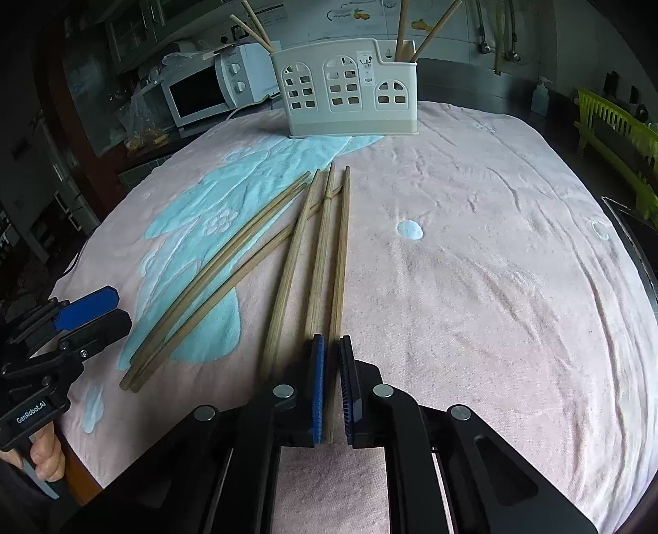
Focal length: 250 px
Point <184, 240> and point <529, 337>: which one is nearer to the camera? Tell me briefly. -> That would be point <529, 337>.
